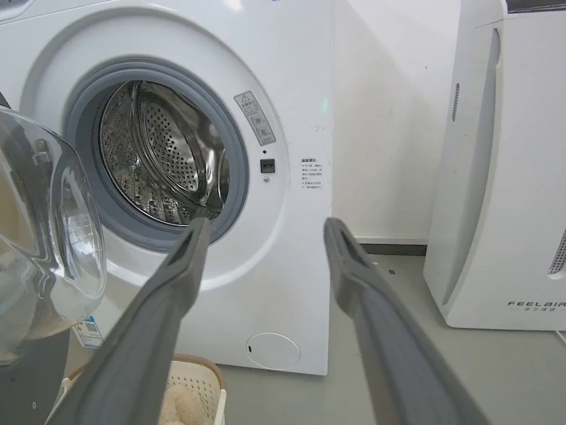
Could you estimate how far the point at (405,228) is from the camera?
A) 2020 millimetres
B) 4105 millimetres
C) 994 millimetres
C
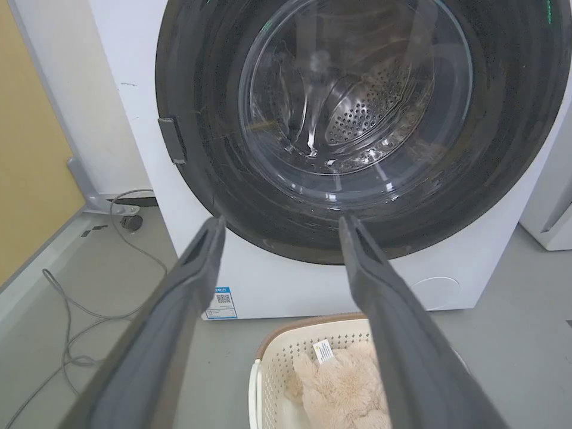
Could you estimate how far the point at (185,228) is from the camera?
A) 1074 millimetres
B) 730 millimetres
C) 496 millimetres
C
